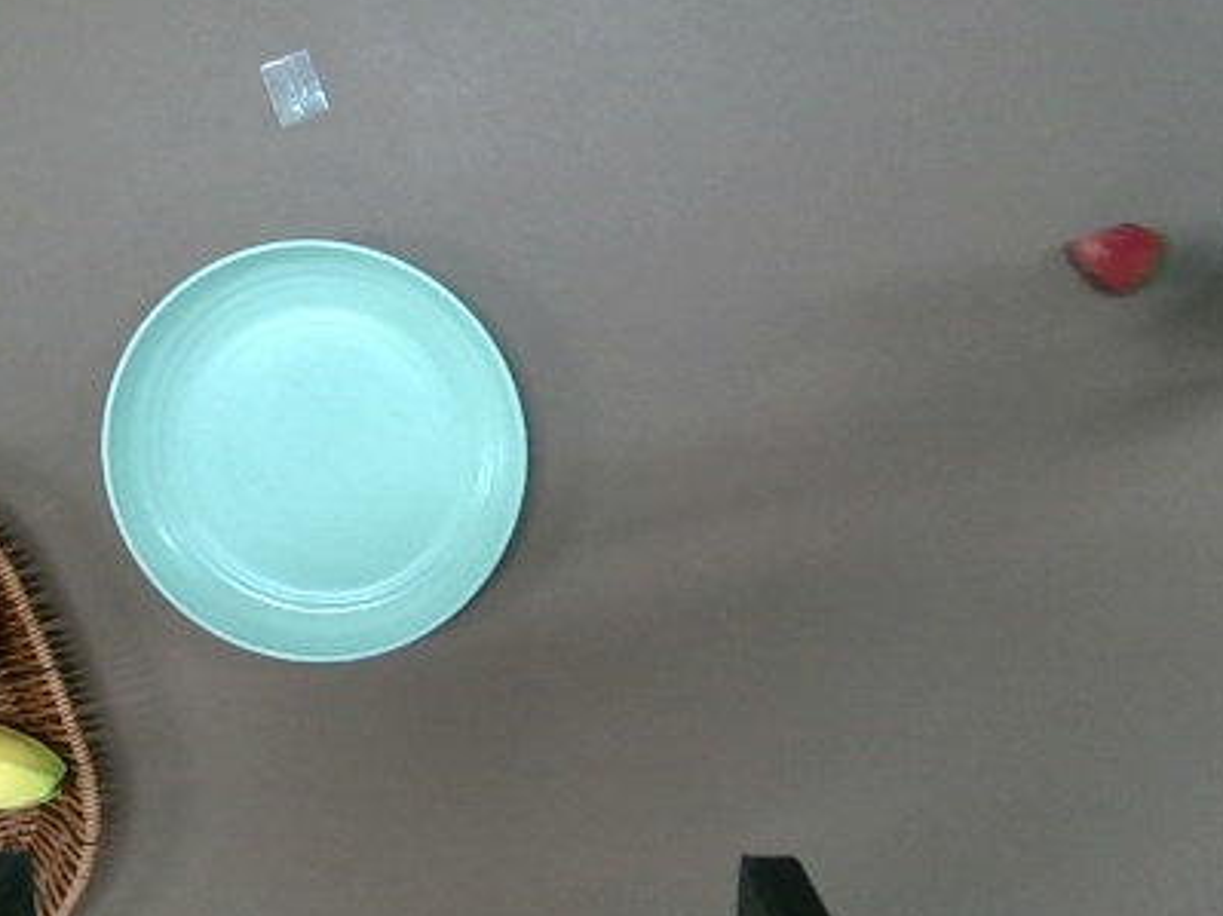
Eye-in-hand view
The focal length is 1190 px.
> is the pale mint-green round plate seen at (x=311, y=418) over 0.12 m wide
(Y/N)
Y.
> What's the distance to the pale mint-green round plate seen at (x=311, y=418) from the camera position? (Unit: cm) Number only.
57
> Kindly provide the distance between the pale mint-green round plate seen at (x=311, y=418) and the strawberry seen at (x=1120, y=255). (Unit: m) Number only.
0.38
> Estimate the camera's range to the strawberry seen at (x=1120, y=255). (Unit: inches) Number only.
21
